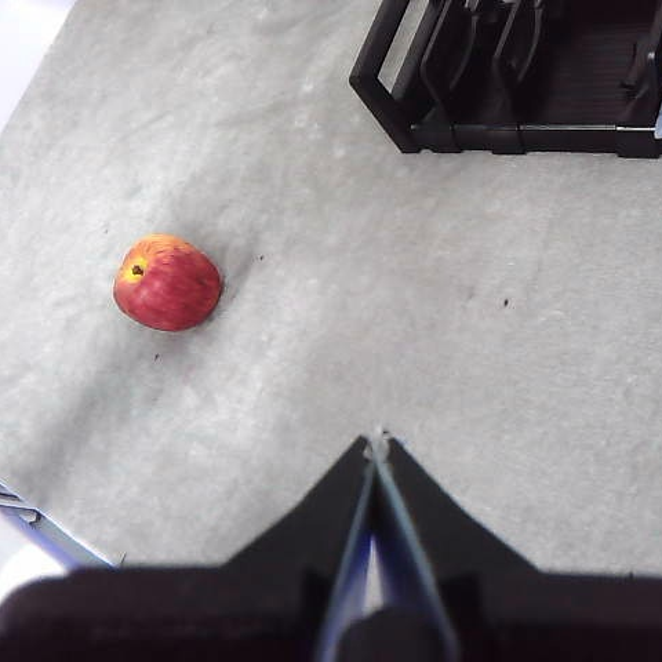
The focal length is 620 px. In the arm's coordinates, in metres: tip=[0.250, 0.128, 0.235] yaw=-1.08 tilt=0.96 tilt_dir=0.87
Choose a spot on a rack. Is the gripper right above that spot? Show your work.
Rack: pixel (552, 83)
Spot straight below the gripper: (587, 574)
Error right in the picture ≈ 0.027 m (measured in the arm's xy plane; from this camera angle, the point appears left of the landing spot)
Error up in the picture ≈ 0.307 m
Picture right, in the arm's axes = (cos(yaw), sin(yaw)) = (cos(-1.08), sin(-1.08)) = (0.471, -0.882)
Picture up, in the arm's axes = (-sin(yaw), cos(yaw)) = (0.882, 0.471)
Move = error right * picture right + error up * picture up = 0.027 * (0.471, -0.882) + 0.307 * (0.882, 0.471) = (0.283, 0.121) m
New position = tip + move = (0.250, 0.128) + (0.283, 0.121) = (0.533, 0.249) m
Distance to move = sqrt(0.283^2 + 0.121^2) = 0.308 m
Lined up (within 0.02 m)? 0.308 >= 0.02, so no
